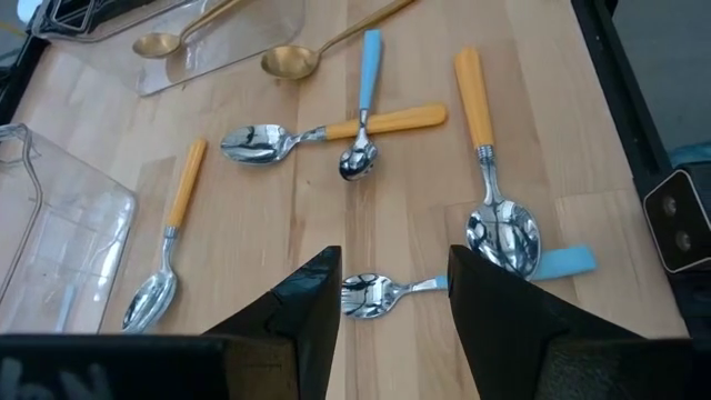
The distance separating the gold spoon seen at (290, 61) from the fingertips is 28.2 cm.
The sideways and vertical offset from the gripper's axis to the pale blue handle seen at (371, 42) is 0.1 cm right and 8.1 cm up.
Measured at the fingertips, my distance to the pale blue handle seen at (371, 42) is 26.3 cm.
